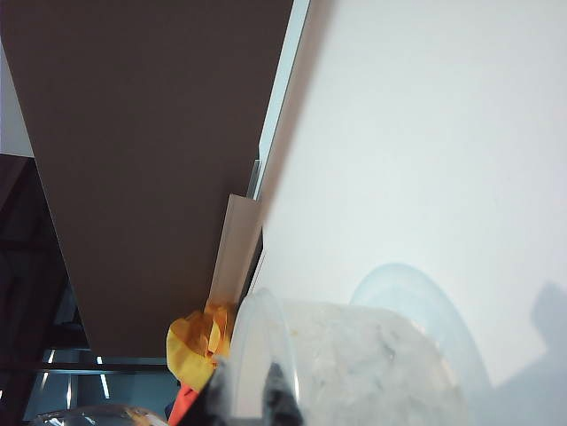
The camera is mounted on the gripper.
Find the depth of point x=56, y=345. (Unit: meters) ~5.231 m
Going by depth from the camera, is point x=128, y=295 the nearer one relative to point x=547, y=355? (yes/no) No
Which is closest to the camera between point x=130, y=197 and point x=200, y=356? Point x=130, y=197
